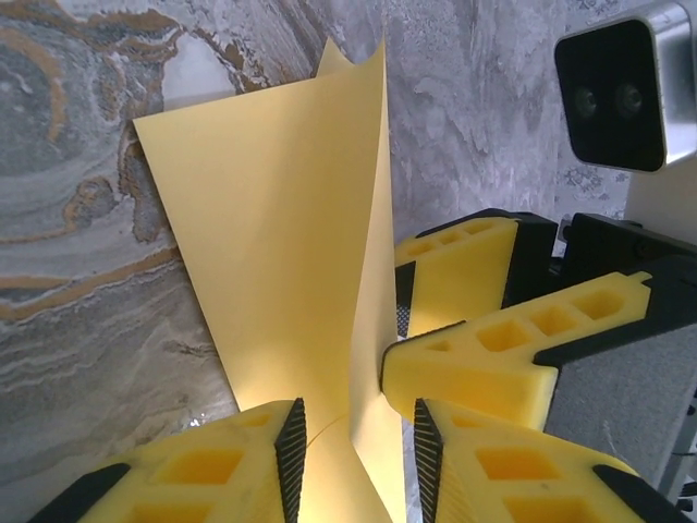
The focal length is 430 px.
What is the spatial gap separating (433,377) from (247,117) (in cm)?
7.3

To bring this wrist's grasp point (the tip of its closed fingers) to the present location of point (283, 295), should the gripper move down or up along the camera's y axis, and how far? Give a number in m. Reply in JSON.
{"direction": "up", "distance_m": 0.027}

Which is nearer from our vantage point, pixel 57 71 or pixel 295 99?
pixel 57 71

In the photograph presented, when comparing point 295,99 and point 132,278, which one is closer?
point 132,278

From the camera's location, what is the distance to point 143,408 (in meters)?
0.08

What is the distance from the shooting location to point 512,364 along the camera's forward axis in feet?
0.29

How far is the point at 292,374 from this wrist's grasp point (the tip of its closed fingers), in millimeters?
26

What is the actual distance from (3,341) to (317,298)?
6.5 centimetres

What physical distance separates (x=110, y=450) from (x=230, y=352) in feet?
0.10

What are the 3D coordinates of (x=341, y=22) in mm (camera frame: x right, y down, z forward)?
(-4, -72, 128)

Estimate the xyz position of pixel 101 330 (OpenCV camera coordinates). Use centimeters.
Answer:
(-4.5, 1.2, 7.6)

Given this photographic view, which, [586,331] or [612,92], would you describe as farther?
[612,92]

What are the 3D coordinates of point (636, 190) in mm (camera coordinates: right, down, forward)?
(99, -25, 148)

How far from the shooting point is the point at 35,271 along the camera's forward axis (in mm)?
66

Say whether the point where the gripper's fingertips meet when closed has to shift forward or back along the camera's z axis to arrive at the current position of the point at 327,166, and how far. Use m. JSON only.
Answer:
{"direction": "forward", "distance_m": 0.019}

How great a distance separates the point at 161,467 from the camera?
6.1 centimetres

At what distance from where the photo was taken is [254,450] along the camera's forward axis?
0.07 metres

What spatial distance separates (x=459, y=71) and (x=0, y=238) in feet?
0.69

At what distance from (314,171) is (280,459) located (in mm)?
69

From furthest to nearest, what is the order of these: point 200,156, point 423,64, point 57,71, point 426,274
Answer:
1. point 423,64
2. point 426,274
3. point 200,156
4. point 57,71

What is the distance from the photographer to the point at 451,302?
0.15m

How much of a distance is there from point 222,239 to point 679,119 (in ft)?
0.39

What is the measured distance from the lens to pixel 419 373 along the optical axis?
0.10 metres

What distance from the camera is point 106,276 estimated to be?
75 mm

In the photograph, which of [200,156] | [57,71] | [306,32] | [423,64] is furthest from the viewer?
[423,64]

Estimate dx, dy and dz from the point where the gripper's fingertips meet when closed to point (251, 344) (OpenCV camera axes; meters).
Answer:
(-0.026, -0.015, 0.011)

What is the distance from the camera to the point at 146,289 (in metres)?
0.08
